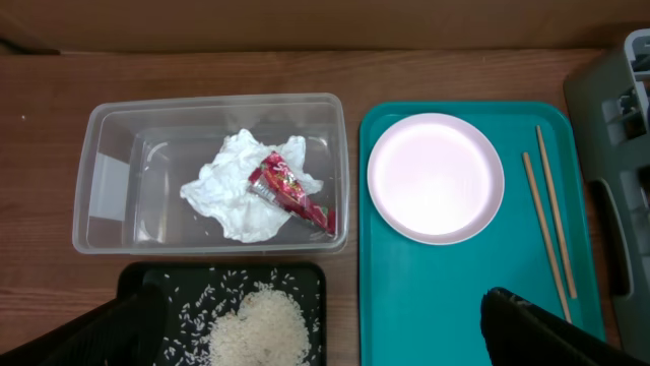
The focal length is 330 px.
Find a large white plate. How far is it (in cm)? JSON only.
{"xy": [437, 182], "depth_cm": 47.2}
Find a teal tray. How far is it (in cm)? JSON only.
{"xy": [425, 283], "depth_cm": 44.4}
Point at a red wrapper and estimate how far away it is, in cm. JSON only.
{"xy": [276, 186], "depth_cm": 42.7}
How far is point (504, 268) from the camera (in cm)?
44.4
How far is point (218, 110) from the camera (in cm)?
42.4
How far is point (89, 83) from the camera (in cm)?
53.6
